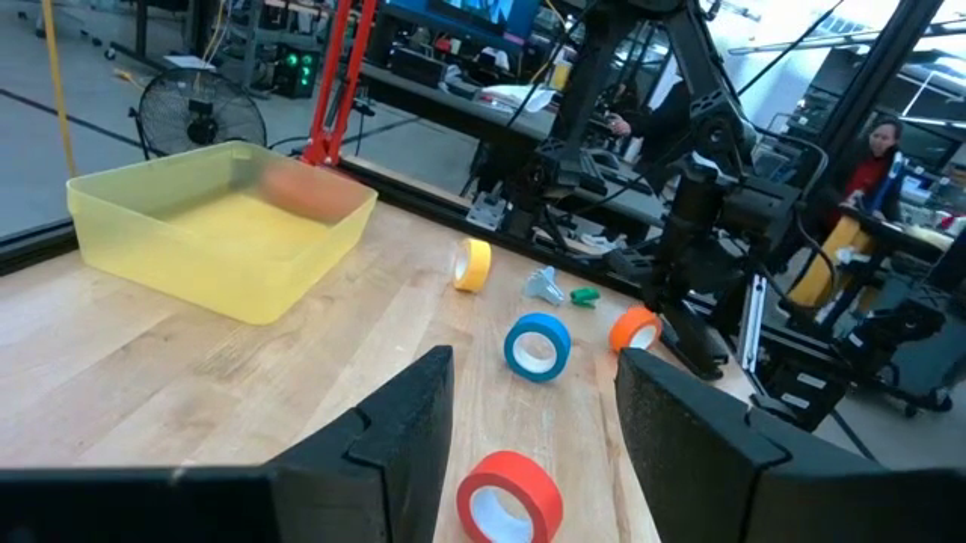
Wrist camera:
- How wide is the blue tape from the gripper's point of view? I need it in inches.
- roughly 2.4 inches
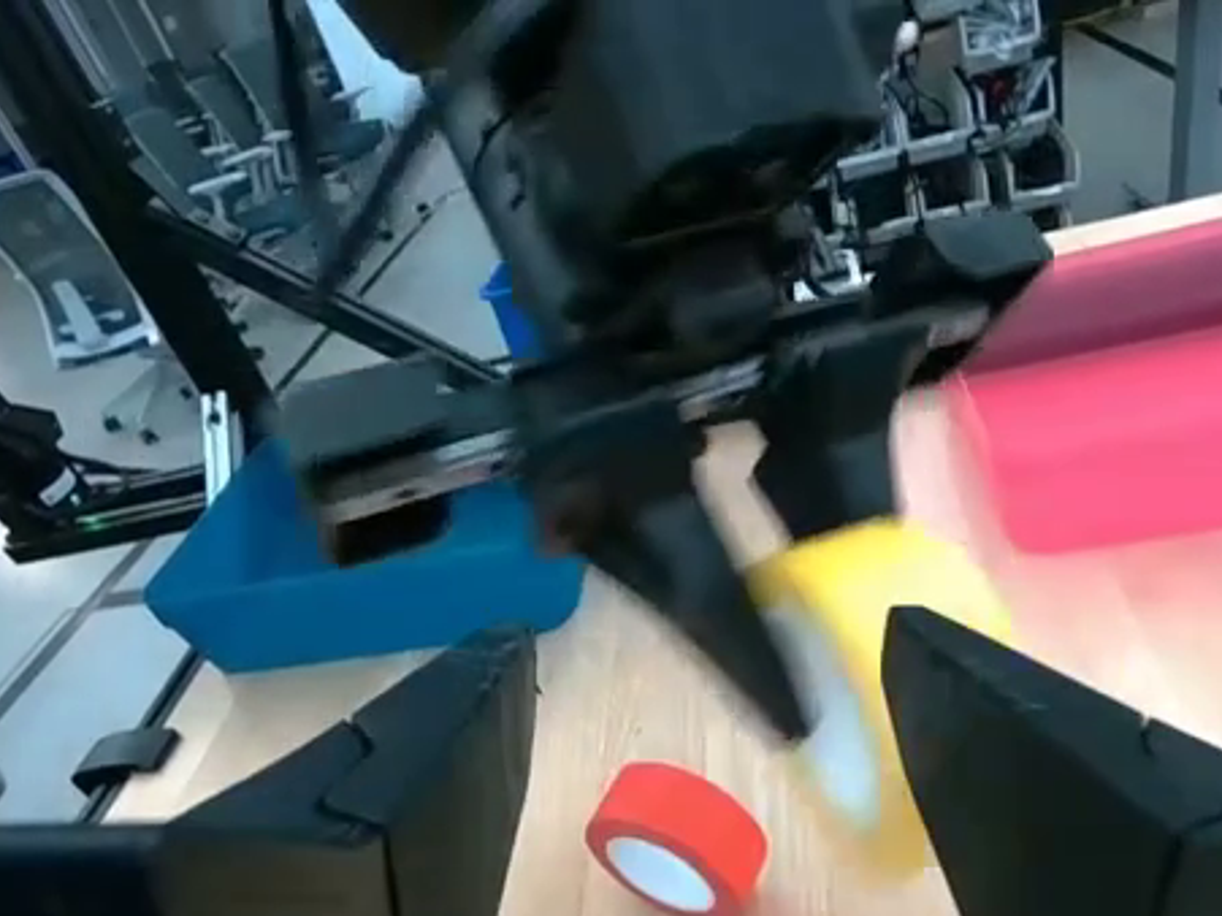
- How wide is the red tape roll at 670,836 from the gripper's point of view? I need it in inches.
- roughly 2.3 inches
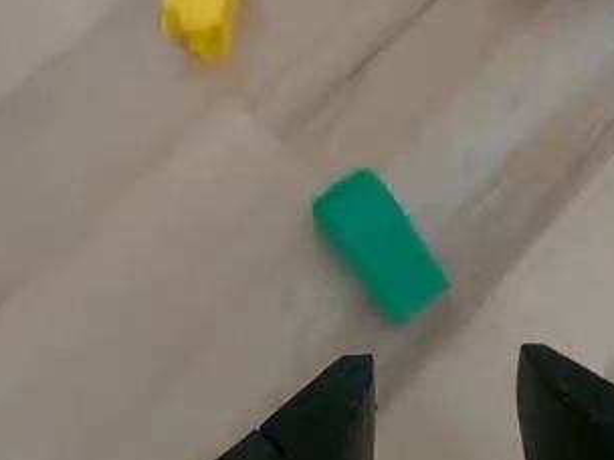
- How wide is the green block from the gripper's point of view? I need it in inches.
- roughly 0.7 inches
